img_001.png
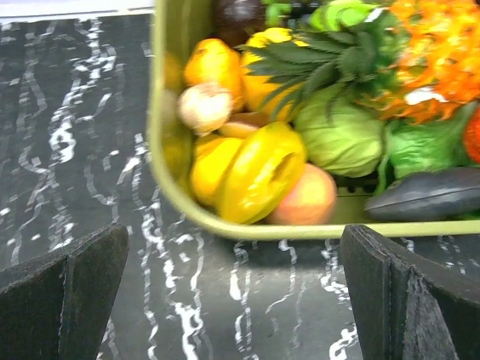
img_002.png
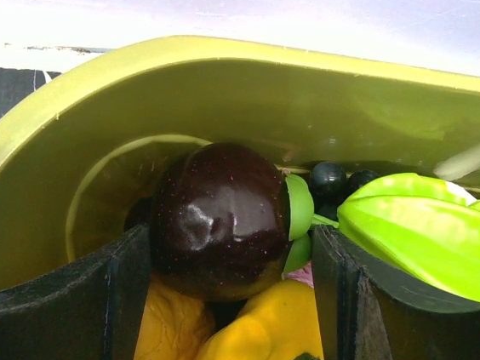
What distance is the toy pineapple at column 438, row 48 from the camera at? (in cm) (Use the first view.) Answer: about 24.9 centimeters
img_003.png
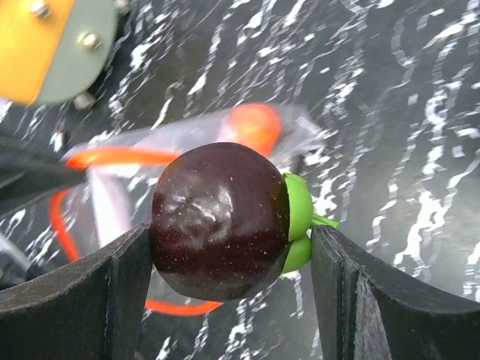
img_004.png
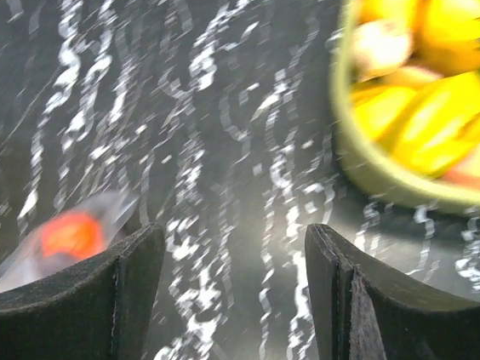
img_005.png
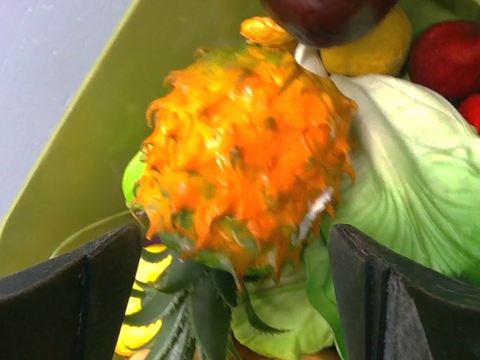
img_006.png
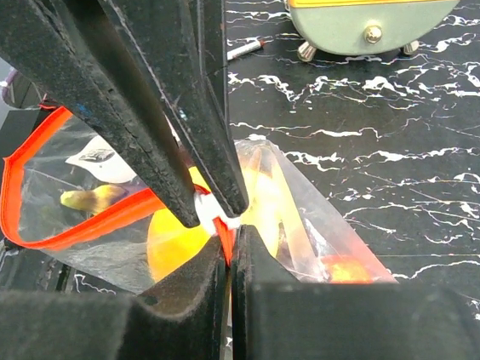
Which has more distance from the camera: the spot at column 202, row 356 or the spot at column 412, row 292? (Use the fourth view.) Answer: the spot at column 202, row 356
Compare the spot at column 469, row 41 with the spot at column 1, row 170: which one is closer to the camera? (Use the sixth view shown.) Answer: the spot at column 1, row 170
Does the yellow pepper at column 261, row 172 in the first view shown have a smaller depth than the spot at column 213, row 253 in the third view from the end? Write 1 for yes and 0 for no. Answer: 1
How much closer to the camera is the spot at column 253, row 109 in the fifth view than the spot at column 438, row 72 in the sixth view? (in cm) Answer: 37.4 centimeters
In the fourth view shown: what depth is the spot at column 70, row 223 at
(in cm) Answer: about 35.6 centimeters
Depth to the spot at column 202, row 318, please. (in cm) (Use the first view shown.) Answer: about 38.5 centimeters
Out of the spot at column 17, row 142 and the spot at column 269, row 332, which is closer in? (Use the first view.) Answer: the spot at column 269, row 332
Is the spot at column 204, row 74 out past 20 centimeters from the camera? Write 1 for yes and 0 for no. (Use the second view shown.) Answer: 0
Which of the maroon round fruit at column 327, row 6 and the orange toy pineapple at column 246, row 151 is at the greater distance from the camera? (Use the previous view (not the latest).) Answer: the maroon round fruit
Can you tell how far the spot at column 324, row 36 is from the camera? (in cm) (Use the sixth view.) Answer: about 47.7 centimeters
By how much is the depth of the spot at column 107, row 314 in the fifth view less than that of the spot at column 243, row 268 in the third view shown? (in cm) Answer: 2.1 centimeters
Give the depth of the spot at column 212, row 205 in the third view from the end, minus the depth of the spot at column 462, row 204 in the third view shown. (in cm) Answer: 6.2 centimeters
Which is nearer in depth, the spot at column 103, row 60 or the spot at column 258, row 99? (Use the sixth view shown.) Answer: the spot at column 103, row 60
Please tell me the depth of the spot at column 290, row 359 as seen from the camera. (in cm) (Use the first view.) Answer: about 37.1 centimeters
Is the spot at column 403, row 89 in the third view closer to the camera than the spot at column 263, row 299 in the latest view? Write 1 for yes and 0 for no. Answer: 0
